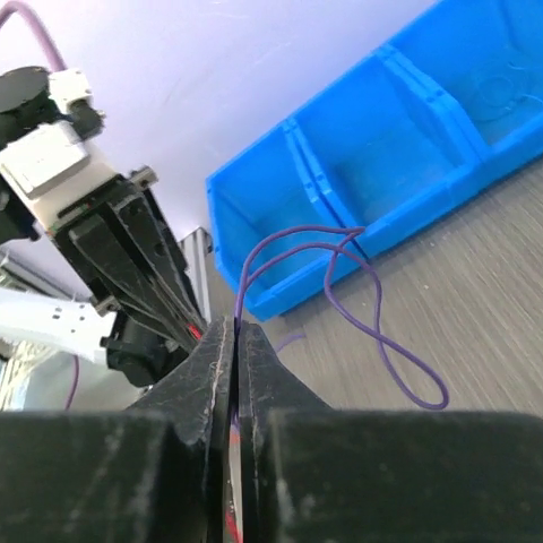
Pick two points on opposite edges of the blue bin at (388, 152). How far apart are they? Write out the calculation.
Real size ≈ 16.2 cm
Edge pixels: (323, 197), (453, 100)
Apparent size = √((453 − 323)² + (197 − 100)²) = 162 px
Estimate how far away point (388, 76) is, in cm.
64.6
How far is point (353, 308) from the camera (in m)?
0.577
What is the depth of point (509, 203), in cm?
52.0
